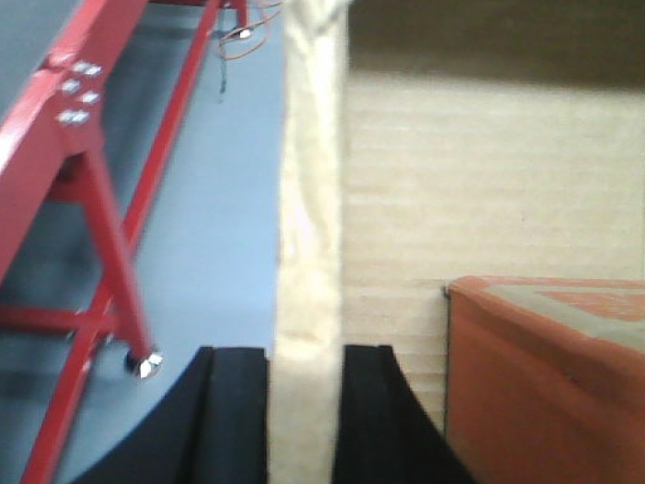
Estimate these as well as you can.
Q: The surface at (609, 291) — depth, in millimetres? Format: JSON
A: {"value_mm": 244}
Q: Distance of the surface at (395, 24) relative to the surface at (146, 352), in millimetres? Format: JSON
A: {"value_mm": 873}
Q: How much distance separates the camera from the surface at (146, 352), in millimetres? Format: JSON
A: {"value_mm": 1025}
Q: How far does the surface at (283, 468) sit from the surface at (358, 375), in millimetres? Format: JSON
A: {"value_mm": 22}
